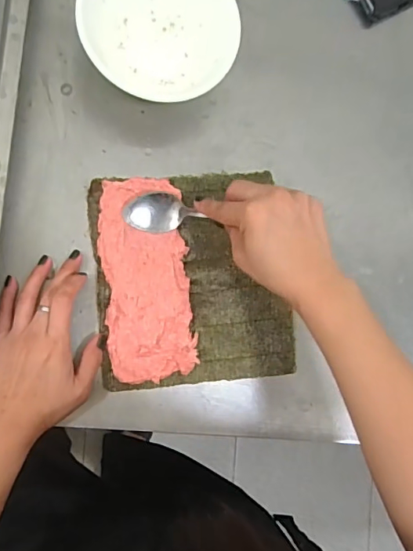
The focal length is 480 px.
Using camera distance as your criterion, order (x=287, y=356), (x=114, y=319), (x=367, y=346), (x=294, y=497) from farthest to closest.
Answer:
1. (x=294, y=497)
2. (x=287, y=356)
3. (x=114, y=319)
4. (x=367, y=346)

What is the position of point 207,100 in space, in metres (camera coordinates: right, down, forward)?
(-0.002, -0.169, 0.502)

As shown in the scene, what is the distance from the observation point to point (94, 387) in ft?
1.404

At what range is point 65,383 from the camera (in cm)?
39.0

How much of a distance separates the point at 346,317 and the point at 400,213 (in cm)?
22.6

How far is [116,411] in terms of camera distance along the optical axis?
429mm

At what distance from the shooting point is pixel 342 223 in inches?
20.52

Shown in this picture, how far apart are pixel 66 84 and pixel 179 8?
0.130 m

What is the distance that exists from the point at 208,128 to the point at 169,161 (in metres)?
0.052

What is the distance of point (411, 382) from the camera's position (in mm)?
335

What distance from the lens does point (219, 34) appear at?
19.49 inches

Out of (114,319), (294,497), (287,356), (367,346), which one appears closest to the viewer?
(367,346)

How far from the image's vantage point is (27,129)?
45.1 cm

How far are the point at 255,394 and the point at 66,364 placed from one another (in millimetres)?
185

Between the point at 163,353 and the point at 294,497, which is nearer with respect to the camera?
the point at 163,353

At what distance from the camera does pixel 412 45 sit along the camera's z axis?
22.82 inches

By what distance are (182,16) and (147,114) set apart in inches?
3.79

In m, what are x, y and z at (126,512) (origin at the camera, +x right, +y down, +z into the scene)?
(-0.085, 0.252, 0.481)

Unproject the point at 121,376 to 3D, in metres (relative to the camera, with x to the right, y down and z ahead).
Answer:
(-0.078, 0.093, 0.426)

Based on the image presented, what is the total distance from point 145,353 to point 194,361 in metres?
0.046

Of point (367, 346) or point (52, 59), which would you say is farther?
point (52, 59)

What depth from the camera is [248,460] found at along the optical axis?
4.071ft

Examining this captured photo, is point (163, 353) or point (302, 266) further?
point (163, 353)
